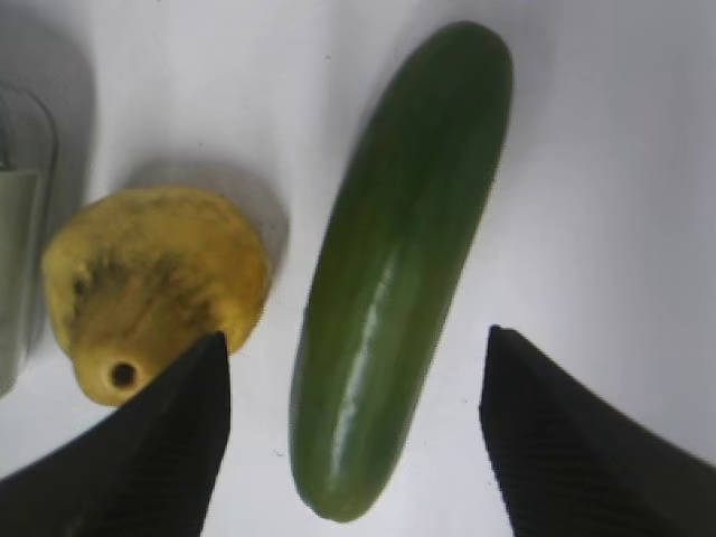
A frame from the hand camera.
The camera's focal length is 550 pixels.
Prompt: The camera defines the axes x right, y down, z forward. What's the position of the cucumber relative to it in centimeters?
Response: (1.4, 0.3, 17.4)

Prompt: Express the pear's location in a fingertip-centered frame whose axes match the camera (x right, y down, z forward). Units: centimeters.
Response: (-5.8, -1.4, 4.0)

